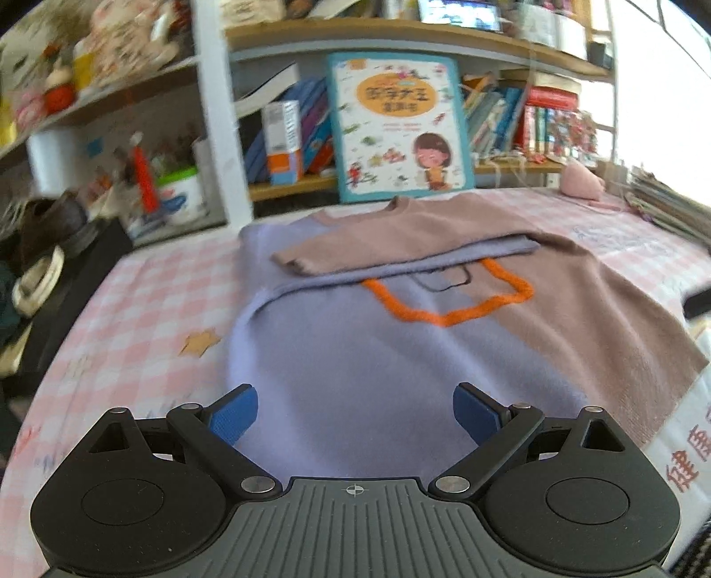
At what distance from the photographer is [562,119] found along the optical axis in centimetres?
60.7

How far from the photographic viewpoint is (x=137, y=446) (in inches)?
2.51

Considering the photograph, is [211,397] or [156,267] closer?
[211,397]

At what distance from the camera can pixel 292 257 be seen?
317 millimetres

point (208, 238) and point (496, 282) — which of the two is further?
point (208, 238)

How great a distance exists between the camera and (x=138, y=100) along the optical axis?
0.53 metres

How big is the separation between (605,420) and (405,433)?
10.7 centimetres

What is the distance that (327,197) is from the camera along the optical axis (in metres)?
0.57

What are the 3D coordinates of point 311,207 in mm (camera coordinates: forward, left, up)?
(572, 81, 176)

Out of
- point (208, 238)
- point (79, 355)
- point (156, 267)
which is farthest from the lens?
point (208, 238)

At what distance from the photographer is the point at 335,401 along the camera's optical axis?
0.614 ft

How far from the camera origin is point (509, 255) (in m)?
0.32

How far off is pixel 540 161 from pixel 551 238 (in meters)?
0.45

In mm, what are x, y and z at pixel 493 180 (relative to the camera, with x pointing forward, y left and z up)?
(604, -280, 257)

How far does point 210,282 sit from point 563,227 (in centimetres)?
47.8

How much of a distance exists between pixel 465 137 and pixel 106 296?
0.62m

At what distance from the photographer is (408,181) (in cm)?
52.7

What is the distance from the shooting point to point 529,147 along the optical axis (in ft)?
2.13

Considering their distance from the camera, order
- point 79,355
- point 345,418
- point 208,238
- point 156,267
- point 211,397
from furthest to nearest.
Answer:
1. point 208,238
2. point 156,267
3. point 79,355
4. point 211,397
5. point 345,418

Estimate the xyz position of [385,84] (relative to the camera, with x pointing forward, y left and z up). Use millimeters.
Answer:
(485, -50, 386)

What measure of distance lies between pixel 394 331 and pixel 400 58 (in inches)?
20.73

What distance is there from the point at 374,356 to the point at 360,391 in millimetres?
31

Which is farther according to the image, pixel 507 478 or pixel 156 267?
pixel 156 267
